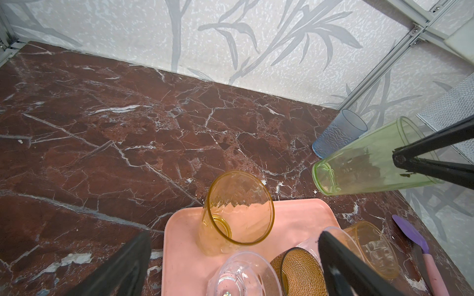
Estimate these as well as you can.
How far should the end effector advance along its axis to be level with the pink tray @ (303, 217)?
~8.4 inches

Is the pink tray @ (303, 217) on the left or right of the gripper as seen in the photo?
right

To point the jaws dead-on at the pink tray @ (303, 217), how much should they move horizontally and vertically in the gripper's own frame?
right by 6.3 inches, then down by 8.7 inches

